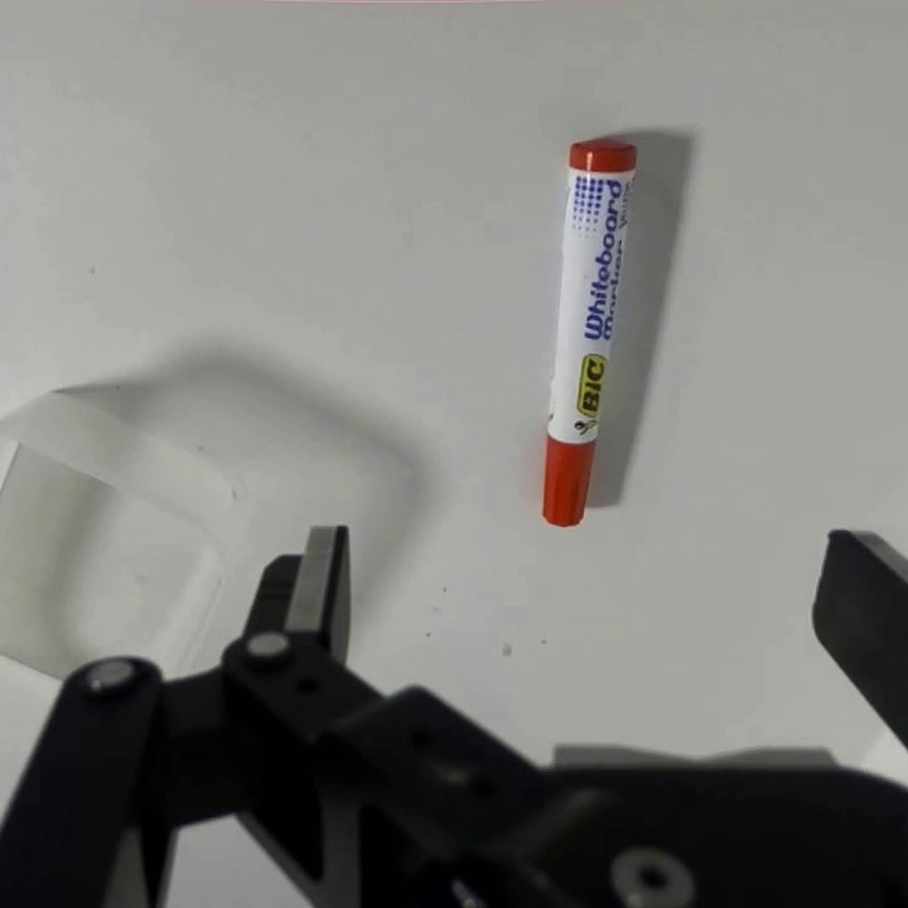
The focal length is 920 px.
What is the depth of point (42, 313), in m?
0.324
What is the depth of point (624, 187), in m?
0.277
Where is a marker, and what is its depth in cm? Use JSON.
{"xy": [599, 159], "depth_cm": 27.5}
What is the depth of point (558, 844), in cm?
7.9
